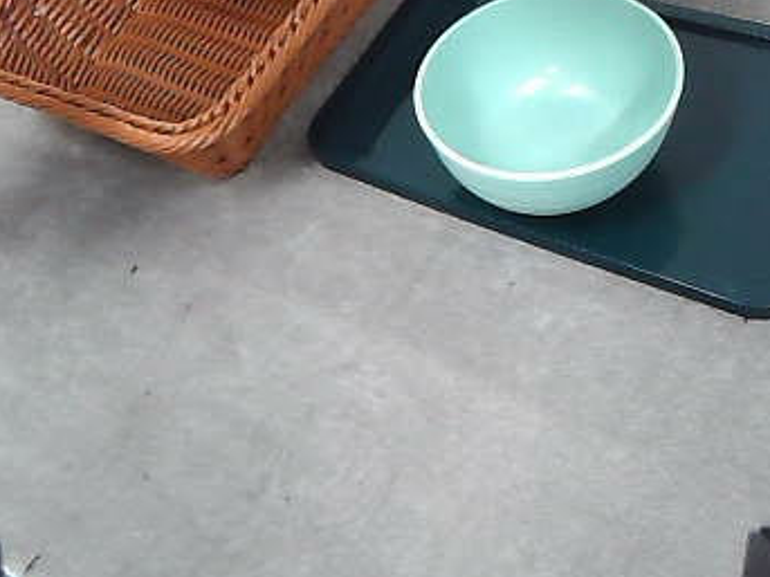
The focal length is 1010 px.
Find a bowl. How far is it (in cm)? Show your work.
Pixel: (548, 93)
Endpoints: (444, 165), (668, 24)
Size in pixels = √((668 − 444)² + (165 − 24)²) = 265 px
Actual size ≈ 12.1 cm
Depth = focal length × actual size ÷ size in pixels = 1010 × 12.1 ÷ 265 = 46.1 cm
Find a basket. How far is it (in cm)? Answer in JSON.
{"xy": [165, 43], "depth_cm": 60.1}
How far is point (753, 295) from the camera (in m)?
0.435
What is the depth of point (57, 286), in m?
0.530
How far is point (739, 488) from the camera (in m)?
0.397
